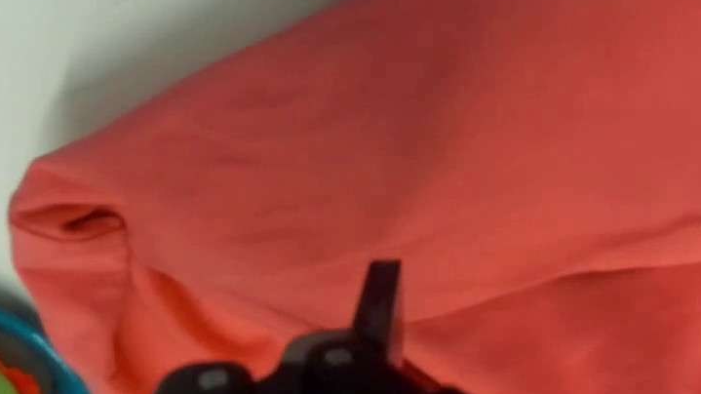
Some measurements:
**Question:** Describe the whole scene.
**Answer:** A large piece of red fabric with folds and wrinkles lies across a pale surface and fills most of the view. Dark gripper parts reach in from the bottom edge. In the lower left corner, part of a blue rounded object is visible with something orange-red and green inside its edge.

**Question:** Distance between the cloth seen at (605, 89) and point (47, 235) please
**Answer:** 17.0 centimeters

**Question:** I need the actual distance from point (253, 120) to point (150, 237), not the on-screen one.
**Answer:** 5.4 centimeters

**Question:** is the cloth seen at (605, 89) further away than 40 centimeters from cam
True or false?
**Answer:** false

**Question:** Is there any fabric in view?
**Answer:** Yes, there is.

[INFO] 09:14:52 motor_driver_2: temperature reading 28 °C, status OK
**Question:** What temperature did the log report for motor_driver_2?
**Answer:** The log reported 28 °C.

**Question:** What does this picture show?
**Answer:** It shows a close view of a wrinkled red cloth on a pale surface, with a black gripper at the bottom and part of a blue rounded object in the corner.

